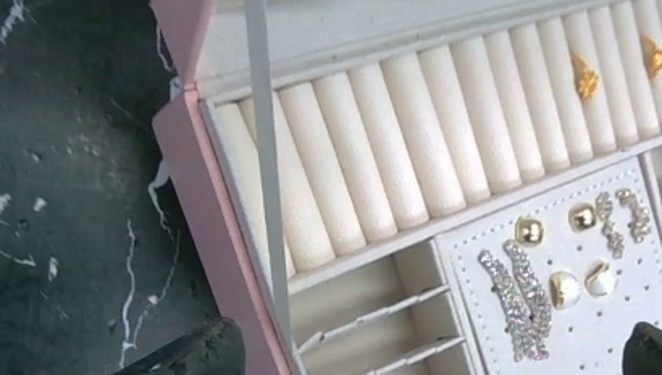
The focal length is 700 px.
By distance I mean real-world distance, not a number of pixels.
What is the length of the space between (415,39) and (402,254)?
0.248ft

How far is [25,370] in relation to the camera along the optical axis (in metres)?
0.269

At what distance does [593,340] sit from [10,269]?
221mm

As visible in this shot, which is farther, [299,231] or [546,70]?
[546,70]

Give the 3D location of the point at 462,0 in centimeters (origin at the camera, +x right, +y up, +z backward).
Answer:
(4.8, 6.6, -25.1)

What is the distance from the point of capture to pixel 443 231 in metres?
0.247

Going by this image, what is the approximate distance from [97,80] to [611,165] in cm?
20.3

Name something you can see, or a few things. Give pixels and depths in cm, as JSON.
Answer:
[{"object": "mixed jewelry", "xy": [517, 304], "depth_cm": 25.2}]

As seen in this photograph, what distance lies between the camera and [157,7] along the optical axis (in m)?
0.209

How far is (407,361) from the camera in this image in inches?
9.35

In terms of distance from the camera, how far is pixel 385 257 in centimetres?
24.9

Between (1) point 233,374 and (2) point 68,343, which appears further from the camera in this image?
(2) point 68,343

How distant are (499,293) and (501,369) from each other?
2.8 centimetres

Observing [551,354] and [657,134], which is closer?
[551,354]

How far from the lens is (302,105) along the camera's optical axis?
23.7 cm

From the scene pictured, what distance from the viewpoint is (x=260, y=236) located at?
22.2 centimetres

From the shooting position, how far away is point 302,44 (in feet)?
0.742

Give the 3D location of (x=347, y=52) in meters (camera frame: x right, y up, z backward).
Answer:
(0.007, 0.044, -0.237)
